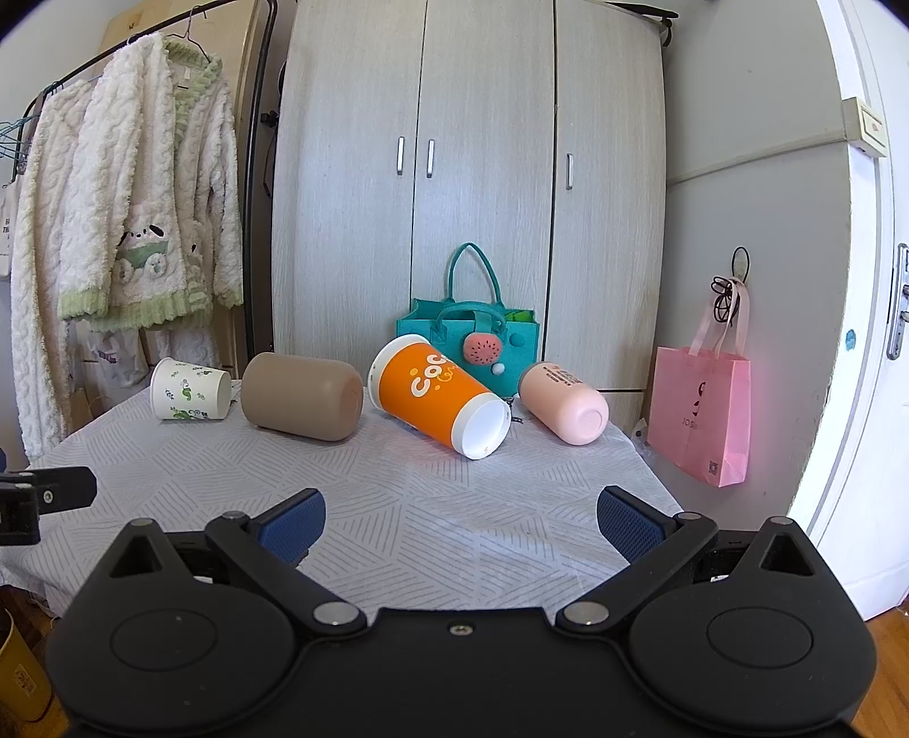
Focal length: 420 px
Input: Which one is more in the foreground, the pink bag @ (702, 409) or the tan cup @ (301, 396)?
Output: the tan cup
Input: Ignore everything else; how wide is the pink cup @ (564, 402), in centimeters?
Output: 5.7cm
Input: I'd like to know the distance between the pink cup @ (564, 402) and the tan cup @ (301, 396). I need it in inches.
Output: 9.7in
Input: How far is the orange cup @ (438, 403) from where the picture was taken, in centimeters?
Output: 37.2cm
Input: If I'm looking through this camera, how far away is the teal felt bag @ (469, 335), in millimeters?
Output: 847mm
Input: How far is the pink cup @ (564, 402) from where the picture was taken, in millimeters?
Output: 402mm
